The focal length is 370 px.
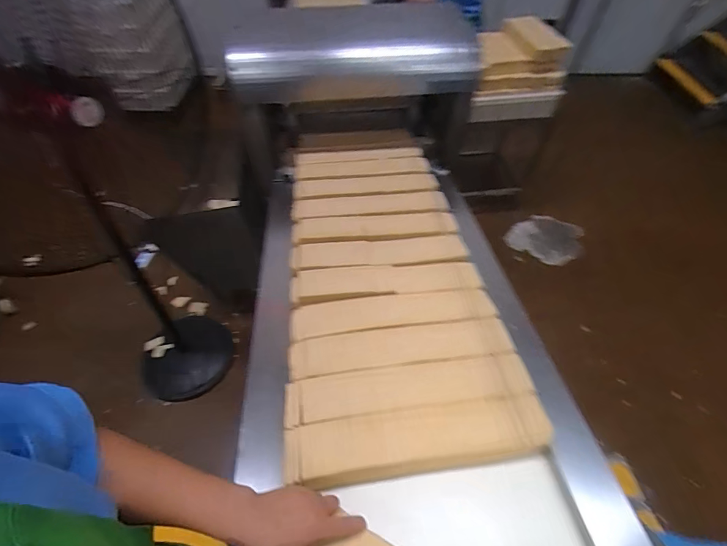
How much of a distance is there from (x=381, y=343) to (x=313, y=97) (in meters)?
0.77

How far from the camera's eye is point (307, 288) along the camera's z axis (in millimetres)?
755

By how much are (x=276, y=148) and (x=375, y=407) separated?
3.654 ft

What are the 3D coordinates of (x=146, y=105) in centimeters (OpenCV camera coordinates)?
(-135.2, -104.1, 229.8)

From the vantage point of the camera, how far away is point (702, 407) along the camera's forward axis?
5.049 feet

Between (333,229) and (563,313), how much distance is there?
1458mm

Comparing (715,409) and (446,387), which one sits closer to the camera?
(446,387)

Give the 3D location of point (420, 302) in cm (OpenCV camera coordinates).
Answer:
(11.2, 5.9, 72.8)

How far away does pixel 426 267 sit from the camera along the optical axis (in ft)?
2.63

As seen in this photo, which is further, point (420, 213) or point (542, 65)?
point (542, 65)

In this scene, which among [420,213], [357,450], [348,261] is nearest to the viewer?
[357,450]

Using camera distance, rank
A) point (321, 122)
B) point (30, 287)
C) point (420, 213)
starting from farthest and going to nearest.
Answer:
1. point (30, 287)
2. point (321, 122)
3. point (420, 213)

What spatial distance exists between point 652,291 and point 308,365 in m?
1.70

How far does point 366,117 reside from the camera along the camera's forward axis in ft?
4.29

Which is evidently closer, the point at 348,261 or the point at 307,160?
the point at 348,261

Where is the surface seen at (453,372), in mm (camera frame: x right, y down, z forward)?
(151, 167, 620)

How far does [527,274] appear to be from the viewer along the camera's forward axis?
81.65 inches

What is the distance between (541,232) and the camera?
2.08 m

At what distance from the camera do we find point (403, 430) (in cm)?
55.0

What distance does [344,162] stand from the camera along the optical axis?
1117 millimetres

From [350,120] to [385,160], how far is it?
32.5 cm

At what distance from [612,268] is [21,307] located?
2779 mm

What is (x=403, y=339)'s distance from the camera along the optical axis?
66.6cm
